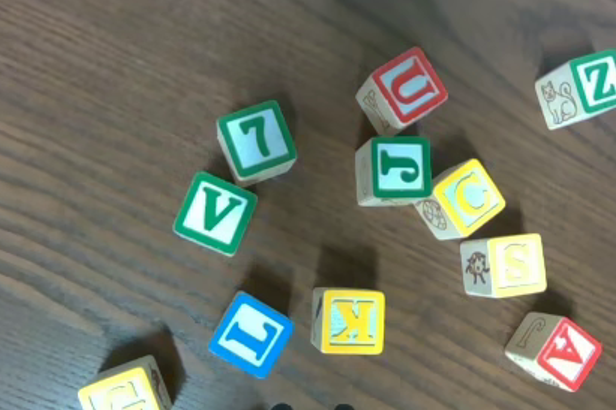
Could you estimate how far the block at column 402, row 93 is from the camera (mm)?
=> Maybe 236 mm.
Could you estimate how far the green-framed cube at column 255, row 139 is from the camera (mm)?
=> Maybe 224 mm.
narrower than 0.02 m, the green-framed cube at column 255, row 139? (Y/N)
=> N.
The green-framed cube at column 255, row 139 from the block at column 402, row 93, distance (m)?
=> About 0.075 m apart.
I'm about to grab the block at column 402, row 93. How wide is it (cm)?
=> 3.9 cm
